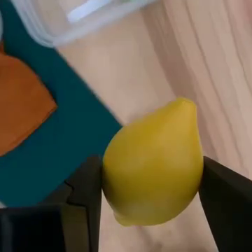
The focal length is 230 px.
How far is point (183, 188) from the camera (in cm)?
9.0
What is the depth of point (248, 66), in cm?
27.0
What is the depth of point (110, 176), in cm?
9.3
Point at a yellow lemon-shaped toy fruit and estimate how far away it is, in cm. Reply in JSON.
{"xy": [152, 161], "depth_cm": 8.7}
